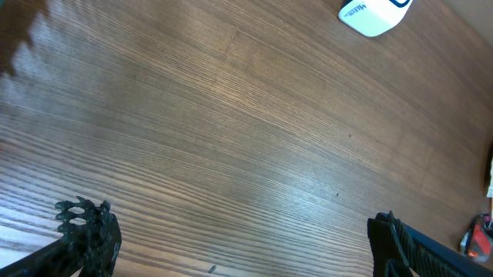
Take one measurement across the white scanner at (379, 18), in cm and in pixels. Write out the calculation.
True span ≈ 9.2 cm
Opposite edges: (340, 18), (401, 18)
Apparent span = 401 − 340 = 61 px
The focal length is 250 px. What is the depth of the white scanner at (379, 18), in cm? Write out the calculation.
Distance from the camera = focal length × true span ÷ apparent span = 250 × 9.2 ÷ 61 = 37.7 cm
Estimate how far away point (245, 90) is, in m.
0.359
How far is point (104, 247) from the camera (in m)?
0.085
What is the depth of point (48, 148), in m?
0.274
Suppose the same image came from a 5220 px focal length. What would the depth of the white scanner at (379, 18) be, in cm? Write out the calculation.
Distance from the camera = focal length × true span ÷ apparent span = 5220 × 9.2 ÷ 61 = 787.3 cm
